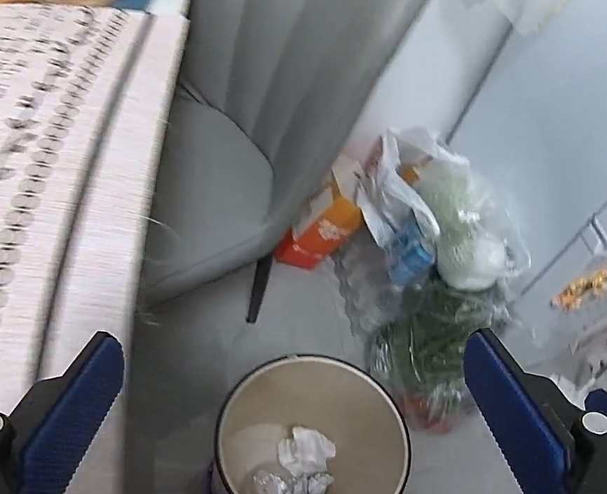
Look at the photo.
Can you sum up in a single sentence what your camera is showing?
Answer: A round bin with crumpled waste inside stands on a grey floor near a grey chair, a table edge and some plastic bags of groceries.
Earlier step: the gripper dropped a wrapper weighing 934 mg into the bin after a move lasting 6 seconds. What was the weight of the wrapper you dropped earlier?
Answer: The wrapper weighed 934 mg.
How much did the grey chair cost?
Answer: Can't tell from a photo.
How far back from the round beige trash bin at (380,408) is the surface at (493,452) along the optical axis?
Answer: By about 45.2 cm.
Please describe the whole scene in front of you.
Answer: I'm looking down at a grey floor, with an open round bin holding crumpled white and clear waste between my gripper's two blue-padded fingers. On the left is a table with a light patterned cover, and a grey upholstered chair is beside it. An orange box and clear plastic bags, some holding green vegetables, sit on the floor against a pale surface on the right.
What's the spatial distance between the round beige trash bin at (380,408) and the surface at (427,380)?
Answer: About 38.4 cm.
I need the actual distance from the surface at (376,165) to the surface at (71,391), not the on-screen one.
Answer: About 96.4 cm apart.
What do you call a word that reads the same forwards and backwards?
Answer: A word that reads the same in both directions is called a palindrome.
